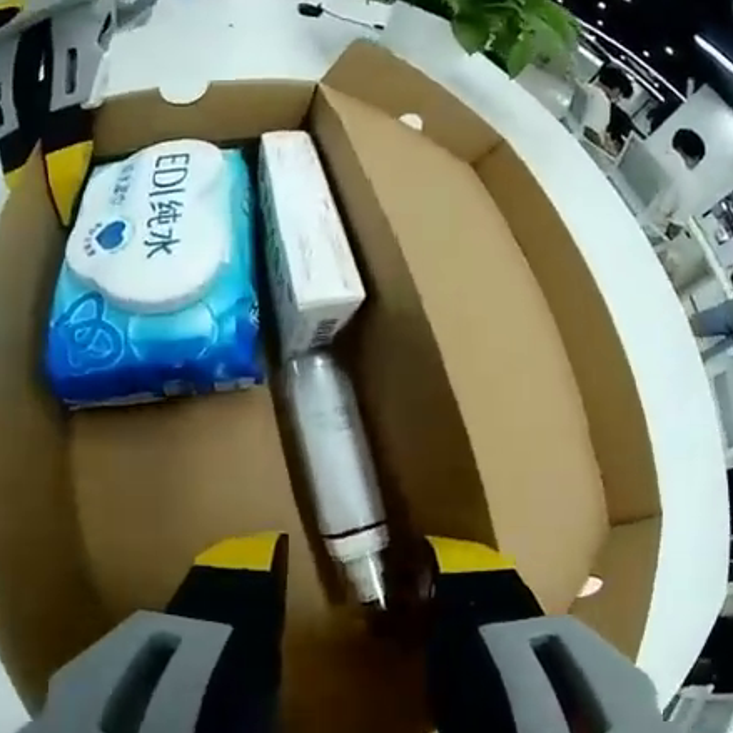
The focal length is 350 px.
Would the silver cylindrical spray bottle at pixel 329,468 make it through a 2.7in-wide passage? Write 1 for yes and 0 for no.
1
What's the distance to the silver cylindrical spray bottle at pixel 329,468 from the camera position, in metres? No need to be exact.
approximately 0.14m
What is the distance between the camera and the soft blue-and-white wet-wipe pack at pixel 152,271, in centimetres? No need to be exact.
approximately 11cm
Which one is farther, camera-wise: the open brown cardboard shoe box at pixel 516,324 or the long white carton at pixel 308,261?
the open brown cardboard shoe box
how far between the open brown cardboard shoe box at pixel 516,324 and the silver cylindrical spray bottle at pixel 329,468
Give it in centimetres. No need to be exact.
approximately 11cm
